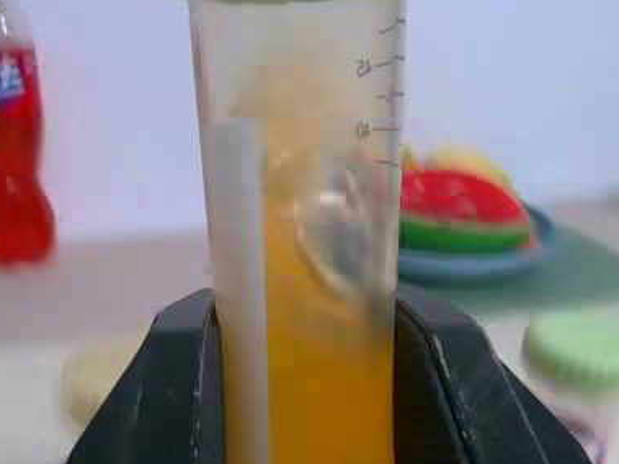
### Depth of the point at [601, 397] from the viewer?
Around 19.8 cm.

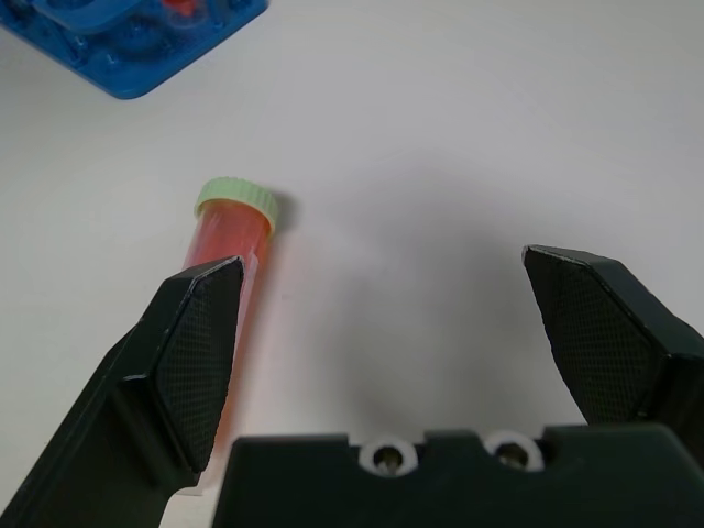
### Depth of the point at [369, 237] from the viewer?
Around 19.3 cm.

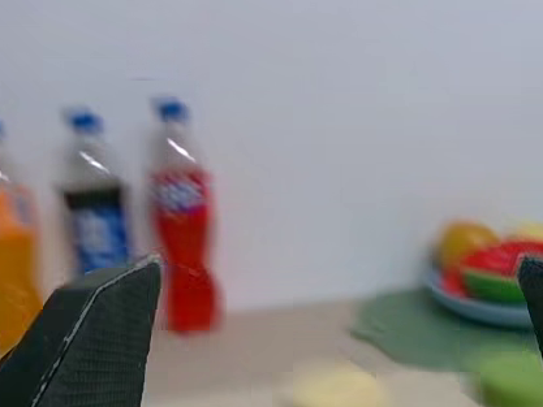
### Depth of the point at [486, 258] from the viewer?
Around 53.6 cm.

